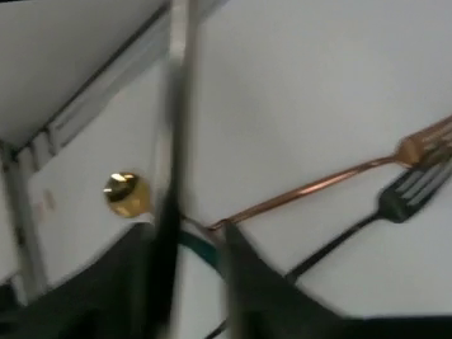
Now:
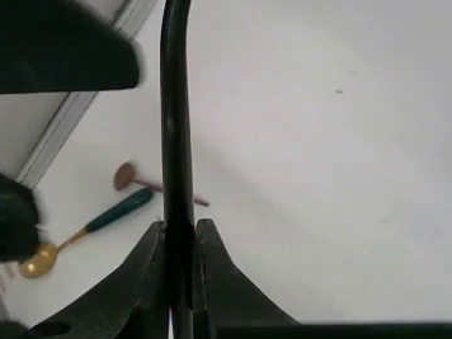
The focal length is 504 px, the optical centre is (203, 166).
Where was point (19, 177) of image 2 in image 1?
[81, 98]
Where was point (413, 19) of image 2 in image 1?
out of view
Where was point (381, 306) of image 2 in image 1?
out of view
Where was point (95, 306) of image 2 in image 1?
on the gripper
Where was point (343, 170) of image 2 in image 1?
out of view
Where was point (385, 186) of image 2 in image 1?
out of view
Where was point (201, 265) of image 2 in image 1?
on the gripper
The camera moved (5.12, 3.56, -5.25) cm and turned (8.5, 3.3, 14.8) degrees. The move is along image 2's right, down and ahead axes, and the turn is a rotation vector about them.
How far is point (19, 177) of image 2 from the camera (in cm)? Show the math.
Same point in image 1: (81, 98)
Lens distortion: small
With the camera's turn undone = (81, 98) rotated by (-8.5, -3.3, -14.8) degrees = (47, 209)
Disparity in y = 209 - 177 = 32 px
Pixels from centre = 209 - 166 = 43 px
Depth = (focal length × move down - pixels from centre × move ahead) / disparity = (504 × 3.56 - 43 × (-5.25)) / 32 = (1794.24 - (-225.75)) / 32 = 2019.99 / 32 = 63.1 cm
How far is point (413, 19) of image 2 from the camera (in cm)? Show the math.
Same point in image 1: out of view, so can't triangulate
Depth by eye ≈ 35.7 cm
